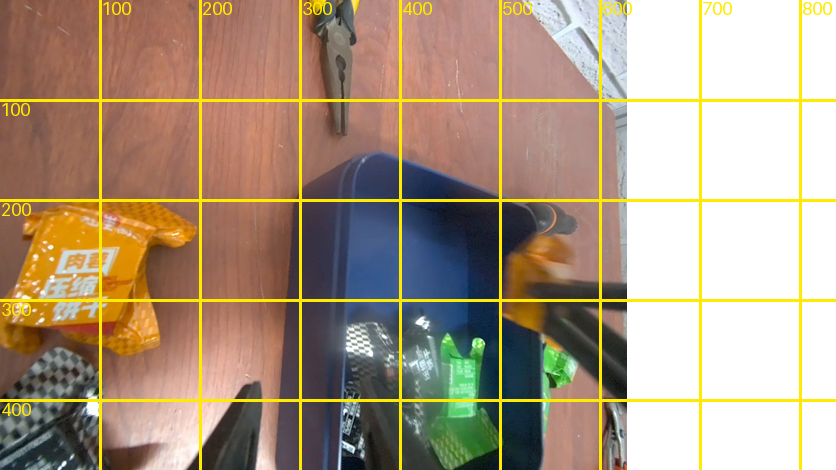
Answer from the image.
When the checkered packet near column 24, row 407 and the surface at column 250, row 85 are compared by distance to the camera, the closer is the checkered packet near column 24, row 407.
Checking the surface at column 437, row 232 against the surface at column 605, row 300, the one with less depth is the surface at column 605, row 300.
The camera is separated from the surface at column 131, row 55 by 14 cm.
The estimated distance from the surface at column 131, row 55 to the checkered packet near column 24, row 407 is 15 cm.
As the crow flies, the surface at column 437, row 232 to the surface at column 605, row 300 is 11 cm.
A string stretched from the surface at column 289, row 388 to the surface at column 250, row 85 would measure 17 cm.
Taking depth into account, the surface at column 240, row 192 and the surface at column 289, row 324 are 8 cm apart.
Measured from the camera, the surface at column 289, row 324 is 16 cm away.
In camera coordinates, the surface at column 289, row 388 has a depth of 15 cm.
